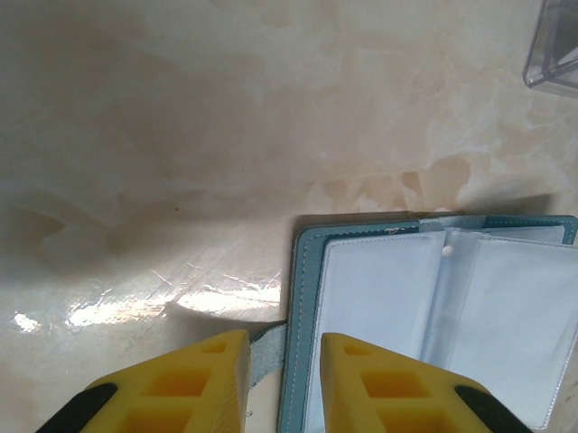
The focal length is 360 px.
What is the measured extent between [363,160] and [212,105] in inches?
2.38

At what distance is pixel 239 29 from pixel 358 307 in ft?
0.37

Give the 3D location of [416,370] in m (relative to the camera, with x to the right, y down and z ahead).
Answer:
(0.027, 0.030, 0.070)

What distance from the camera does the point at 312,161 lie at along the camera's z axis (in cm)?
12.8

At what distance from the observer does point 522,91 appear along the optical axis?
0.16m

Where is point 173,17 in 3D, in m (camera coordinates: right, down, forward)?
(-0.030, -0.056, 0.098)

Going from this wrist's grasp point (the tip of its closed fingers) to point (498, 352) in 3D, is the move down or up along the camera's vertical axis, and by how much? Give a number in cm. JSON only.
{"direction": "down", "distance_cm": 2.9}

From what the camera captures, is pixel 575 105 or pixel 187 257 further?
pixel 575 105

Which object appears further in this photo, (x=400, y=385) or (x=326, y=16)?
(x=326, y=16)

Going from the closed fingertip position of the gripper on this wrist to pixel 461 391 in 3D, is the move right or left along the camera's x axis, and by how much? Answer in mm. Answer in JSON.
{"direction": "right", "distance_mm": 31}

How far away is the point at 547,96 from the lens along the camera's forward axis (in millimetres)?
167

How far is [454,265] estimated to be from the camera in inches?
6.39

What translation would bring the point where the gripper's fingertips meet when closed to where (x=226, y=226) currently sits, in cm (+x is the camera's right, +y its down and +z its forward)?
(-2.0, -3.2, 2.8)

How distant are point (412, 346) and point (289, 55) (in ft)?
0.46

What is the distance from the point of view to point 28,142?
93 millimetres

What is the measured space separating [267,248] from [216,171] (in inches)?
1.35

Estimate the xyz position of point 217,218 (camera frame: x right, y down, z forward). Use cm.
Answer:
(-2.2, 0.0, 12.0)

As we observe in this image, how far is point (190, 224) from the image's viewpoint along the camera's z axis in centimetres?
11.6

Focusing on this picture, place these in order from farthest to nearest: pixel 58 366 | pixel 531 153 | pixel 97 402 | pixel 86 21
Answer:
1. pixel 531 153
2. pixel 58 366
3. pixel 86 21
4. pixel 97 402

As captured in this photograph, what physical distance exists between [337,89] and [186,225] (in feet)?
0.23

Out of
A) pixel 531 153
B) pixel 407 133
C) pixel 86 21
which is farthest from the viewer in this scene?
pixel 531 153

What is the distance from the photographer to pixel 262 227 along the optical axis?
12.7cm

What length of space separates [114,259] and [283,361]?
0.08 m

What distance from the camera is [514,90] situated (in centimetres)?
15.7

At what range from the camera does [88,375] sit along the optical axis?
0.12 m

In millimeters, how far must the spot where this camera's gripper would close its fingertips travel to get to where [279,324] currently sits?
50
